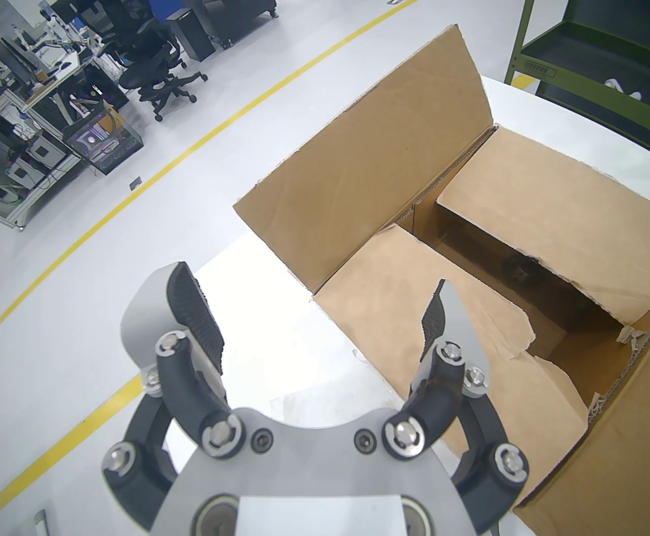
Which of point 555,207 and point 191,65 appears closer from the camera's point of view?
point 555,207

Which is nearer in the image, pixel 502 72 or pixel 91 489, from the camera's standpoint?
pixel 91 489

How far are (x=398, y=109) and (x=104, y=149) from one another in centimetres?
281.2

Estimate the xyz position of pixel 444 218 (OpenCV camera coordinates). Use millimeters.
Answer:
(187, -76, 352)

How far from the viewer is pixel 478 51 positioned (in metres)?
1.520

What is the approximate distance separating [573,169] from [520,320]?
0.191 metres

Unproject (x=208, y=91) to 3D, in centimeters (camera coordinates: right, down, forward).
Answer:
(-104.3, -172.9, 225.9)

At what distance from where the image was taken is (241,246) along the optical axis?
20.80 inches

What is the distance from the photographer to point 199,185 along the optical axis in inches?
66.53

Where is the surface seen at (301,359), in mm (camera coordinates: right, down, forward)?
(-24, 145, 397)

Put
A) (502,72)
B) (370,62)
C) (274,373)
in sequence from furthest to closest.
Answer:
(370,62) → (502,72) → (274,373)

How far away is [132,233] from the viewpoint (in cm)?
167.0

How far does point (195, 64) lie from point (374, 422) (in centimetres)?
386.1

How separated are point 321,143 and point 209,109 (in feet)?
8.172

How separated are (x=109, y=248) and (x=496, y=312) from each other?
2210mm

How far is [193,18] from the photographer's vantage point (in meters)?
2.426

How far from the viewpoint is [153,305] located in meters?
0.081

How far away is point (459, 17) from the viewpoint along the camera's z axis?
1.741 metres

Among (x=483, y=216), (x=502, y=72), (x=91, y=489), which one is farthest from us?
(x=502, y=72)

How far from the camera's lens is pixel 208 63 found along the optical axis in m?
2.567

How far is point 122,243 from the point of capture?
1653 millimetres

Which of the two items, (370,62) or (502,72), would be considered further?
(370,62)

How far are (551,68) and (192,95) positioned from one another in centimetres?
265.7
